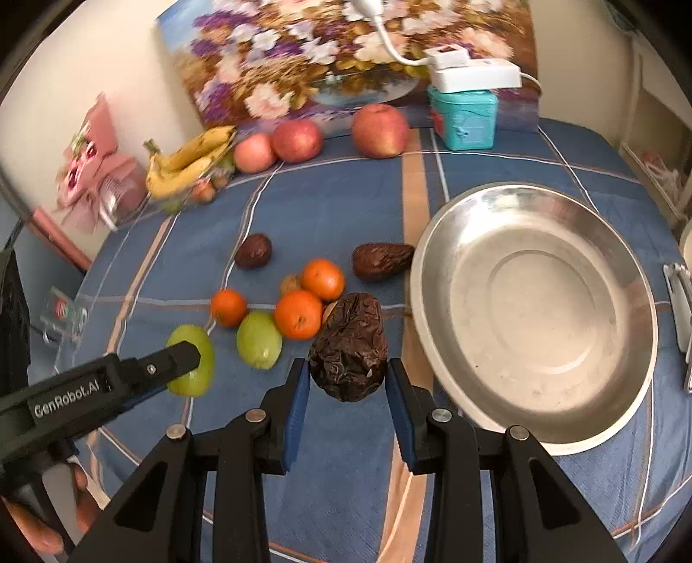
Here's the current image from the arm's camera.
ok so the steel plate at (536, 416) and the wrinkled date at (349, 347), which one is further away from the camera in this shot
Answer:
steel plate
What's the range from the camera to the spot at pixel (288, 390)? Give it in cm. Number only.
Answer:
8.7
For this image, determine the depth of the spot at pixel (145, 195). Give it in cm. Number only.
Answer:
52.8
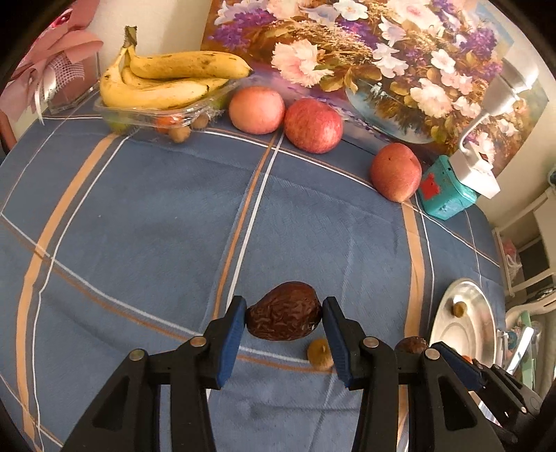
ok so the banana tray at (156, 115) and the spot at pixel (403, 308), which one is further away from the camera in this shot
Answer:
spot at pixel (403, 308)
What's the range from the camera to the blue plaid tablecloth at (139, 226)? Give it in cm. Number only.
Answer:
16.7
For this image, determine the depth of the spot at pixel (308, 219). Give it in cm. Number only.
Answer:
21.4
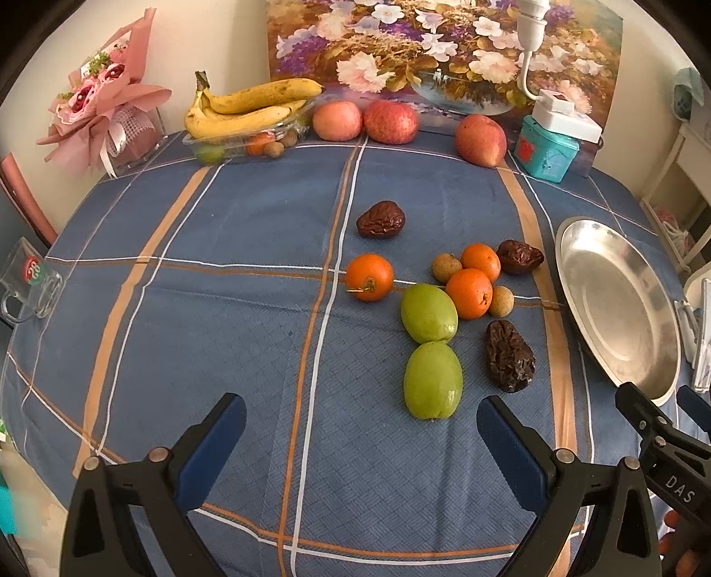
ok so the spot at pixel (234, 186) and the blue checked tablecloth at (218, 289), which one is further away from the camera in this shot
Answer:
spot at pixel (234, 186)
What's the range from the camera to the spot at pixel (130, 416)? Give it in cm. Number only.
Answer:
16.1
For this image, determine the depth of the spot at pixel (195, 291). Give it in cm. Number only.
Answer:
22.8
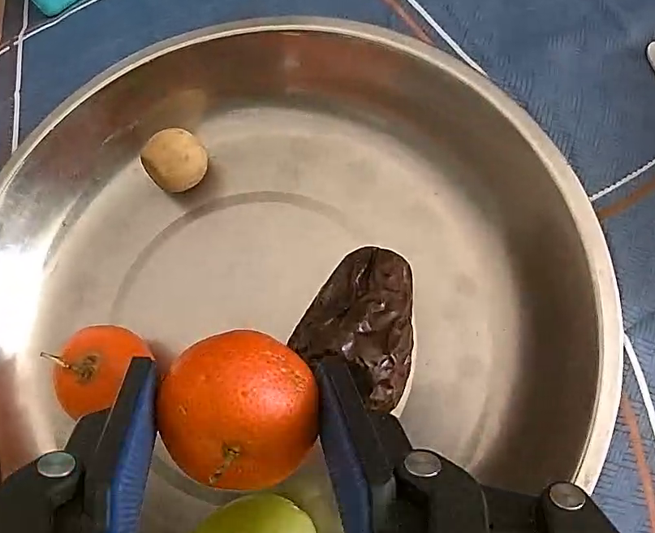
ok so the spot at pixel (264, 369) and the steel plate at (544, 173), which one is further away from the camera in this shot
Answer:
steel plate at (544, 173)
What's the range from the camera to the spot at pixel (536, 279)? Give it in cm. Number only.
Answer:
15.0
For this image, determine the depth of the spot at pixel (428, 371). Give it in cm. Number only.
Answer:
15.8
